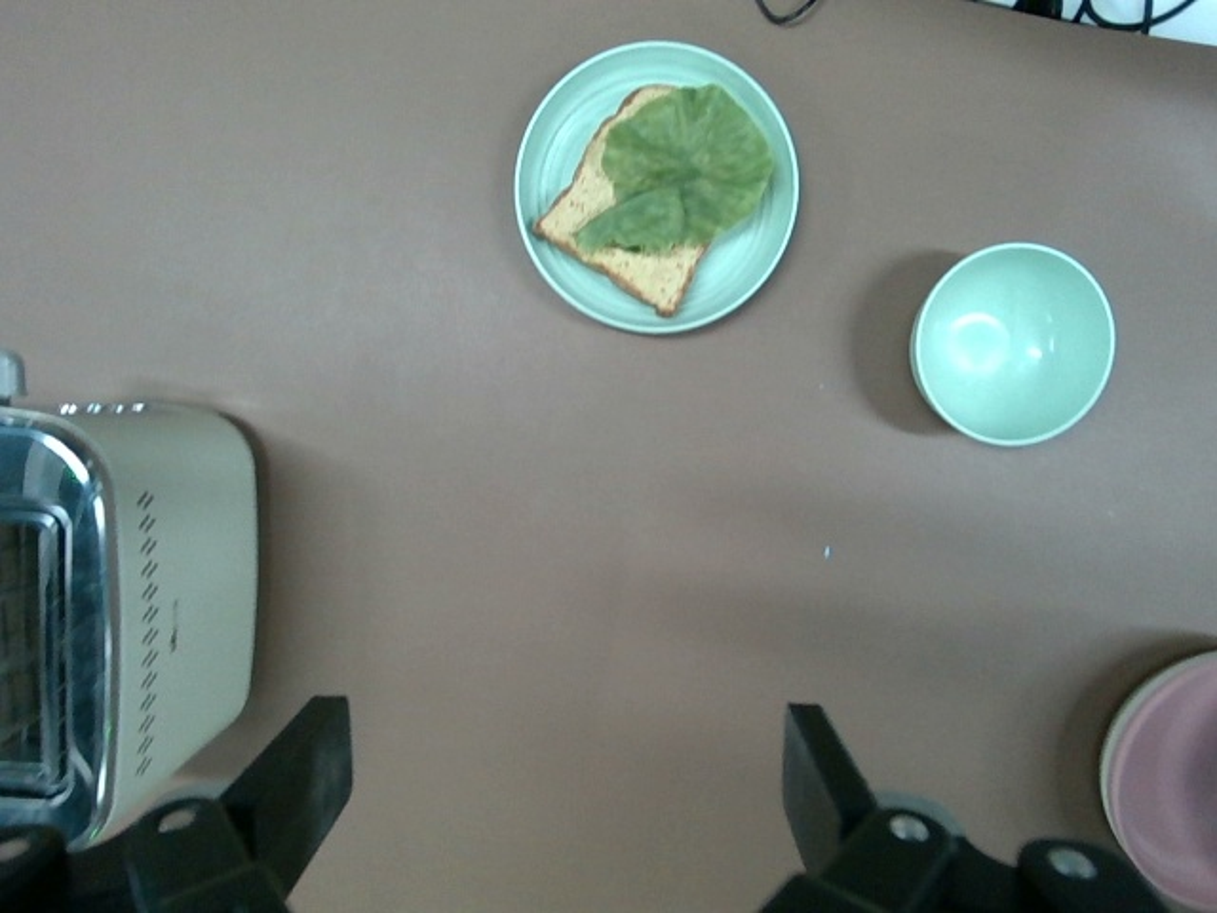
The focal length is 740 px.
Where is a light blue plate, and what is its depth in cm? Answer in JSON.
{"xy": [736, 265], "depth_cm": 53.6}
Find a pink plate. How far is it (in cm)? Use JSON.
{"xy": [1160, 750], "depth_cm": 53.6}
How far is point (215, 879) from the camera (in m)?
0.09
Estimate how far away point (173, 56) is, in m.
0.53
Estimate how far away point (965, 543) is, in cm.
56.0
